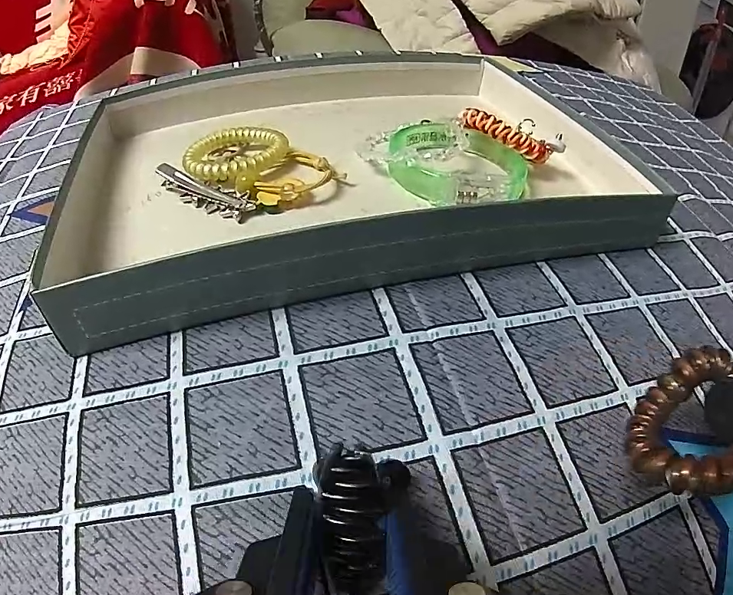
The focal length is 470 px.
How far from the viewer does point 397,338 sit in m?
0.168

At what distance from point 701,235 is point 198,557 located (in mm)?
314

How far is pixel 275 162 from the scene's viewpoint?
0.778ft

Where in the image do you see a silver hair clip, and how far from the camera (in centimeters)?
(201, 192), 21.6 centimeters

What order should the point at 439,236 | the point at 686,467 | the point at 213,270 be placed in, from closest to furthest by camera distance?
the point at 686,467, the point at 213,270, the point at 439,236

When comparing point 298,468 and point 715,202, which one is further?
point 715,202

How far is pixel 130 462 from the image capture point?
5.01 inches

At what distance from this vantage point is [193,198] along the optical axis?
21.8 cm

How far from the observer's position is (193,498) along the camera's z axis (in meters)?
0.121

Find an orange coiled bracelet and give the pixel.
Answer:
[500, 135]

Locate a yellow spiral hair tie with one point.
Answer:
[237, 153]

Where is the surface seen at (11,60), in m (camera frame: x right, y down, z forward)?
(-0.961, -0.729, 0.930)

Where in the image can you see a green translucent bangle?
(454, 164)

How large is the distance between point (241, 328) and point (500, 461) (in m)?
0.101

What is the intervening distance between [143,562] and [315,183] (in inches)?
6.88

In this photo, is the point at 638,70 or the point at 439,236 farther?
the point at 638,70

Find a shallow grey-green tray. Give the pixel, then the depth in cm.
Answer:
(348, 256), 16.9 cm

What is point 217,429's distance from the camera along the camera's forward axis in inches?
5.44

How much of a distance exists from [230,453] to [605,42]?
891 millimetres

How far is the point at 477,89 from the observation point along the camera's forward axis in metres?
0.360

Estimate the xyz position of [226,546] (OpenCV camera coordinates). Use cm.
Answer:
(-3.8, 6.6, 11.1)

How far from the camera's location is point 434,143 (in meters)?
0.271
